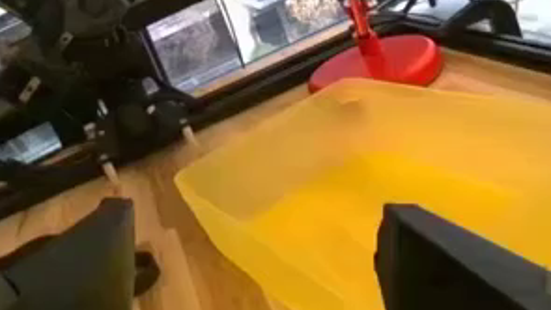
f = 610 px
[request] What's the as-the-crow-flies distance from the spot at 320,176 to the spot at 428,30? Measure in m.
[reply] 0.297 m or so.
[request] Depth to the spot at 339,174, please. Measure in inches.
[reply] Its depth is about 20.7 in.
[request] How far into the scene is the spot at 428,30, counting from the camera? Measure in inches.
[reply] Maybe 28.8 in.
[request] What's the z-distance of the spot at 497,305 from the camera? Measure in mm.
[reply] Close to 74 mm.
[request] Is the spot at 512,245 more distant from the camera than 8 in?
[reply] Yes.
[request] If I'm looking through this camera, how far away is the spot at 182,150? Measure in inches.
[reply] Looks like 27.5 in.
